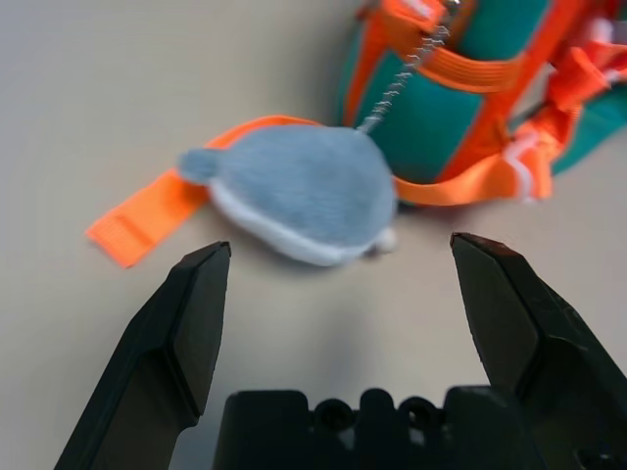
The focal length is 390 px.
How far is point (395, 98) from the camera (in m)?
0.166
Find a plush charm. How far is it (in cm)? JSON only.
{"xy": [310, 188], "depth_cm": 14.5}
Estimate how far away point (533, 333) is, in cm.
7.9
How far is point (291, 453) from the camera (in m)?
0.058
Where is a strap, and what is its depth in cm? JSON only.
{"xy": [131, 229], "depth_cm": 19.0}
